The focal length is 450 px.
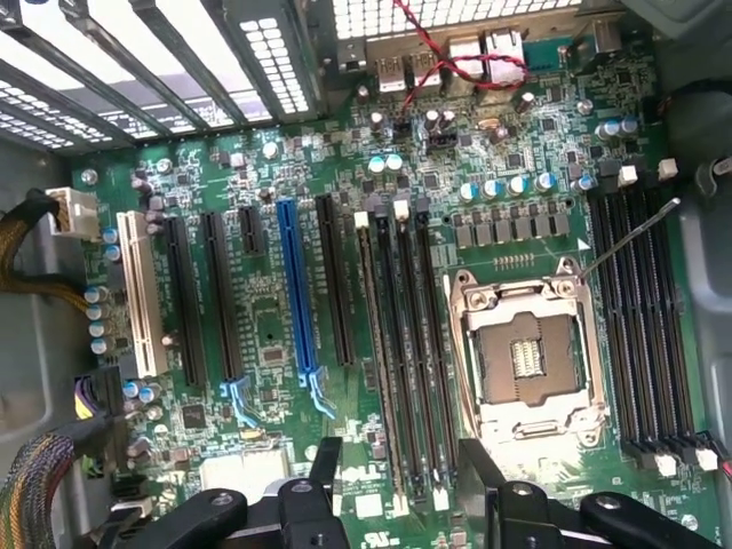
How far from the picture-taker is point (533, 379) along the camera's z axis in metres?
0.238

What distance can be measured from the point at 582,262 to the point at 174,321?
222mm

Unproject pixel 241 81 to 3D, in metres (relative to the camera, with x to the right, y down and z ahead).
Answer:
(-0.053, -0.085, 0.192)

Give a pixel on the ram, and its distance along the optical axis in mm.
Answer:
(379, 342), 238 mm

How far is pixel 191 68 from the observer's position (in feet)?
0.565

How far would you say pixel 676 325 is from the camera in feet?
0.771

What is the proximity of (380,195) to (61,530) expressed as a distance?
0.231m

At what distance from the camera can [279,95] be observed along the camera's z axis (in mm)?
207

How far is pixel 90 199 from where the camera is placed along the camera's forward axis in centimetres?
23.9

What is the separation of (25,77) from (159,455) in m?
0.189

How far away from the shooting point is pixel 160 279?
243mm

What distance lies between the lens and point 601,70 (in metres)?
0.239

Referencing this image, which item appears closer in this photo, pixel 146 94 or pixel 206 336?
pixel 146 94

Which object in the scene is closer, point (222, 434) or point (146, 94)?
point (146, 94)

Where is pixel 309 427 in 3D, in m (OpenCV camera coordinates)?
(-0.030, 0.079, 0.242)

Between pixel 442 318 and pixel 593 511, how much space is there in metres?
0.153

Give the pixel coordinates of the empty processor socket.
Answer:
(525, 360)

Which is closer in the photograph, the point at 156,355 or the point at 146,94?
the point at 146,94

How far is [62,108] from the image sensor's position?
0.189 metres
